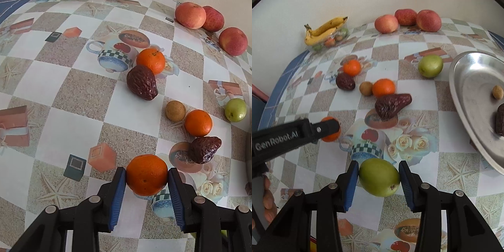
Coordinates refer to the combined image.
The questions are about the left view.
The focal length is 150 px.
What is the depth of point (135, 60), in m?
0.200
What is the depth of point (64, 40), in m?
0.171
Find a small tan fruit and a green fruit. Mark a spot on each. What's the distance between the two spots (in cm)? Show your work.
Small tan fruit: at (175, 111), depth ≈ 17.3 cm
Green fruit: at (235, 109), depth ≈ 20.1 cm
Gap in the image plane ≈ 10.5 cm
Depth gap = 20.1 − 17.3 = 2.8 cm
Total distance = √(gap in the image plane² + depth gap²) = √(10.5² + 2.8²) = 10.9 cm
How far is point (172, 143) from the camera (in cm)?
18.2
